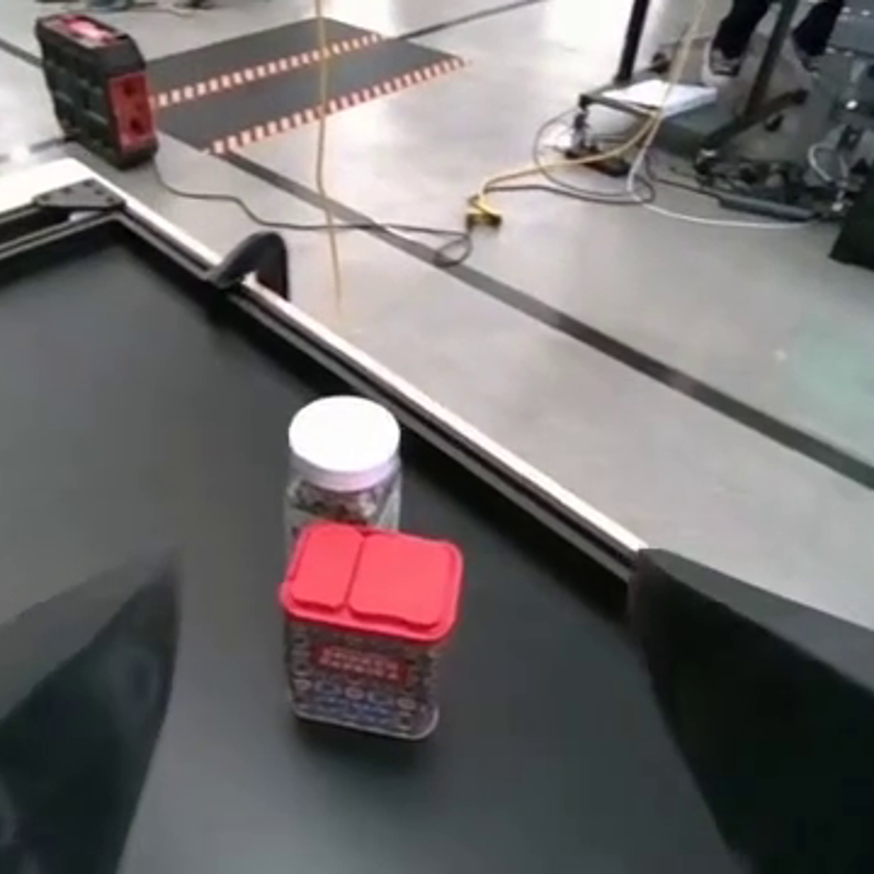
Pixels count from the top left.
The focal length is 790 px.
[INFO] width (the red-lidded tin): 6.2 cm
[INFO] the white cap near column 341, row 426 width: 4.6 cm
[INFO] the red-lidded tin depth from viewpoint: 31.1 cm
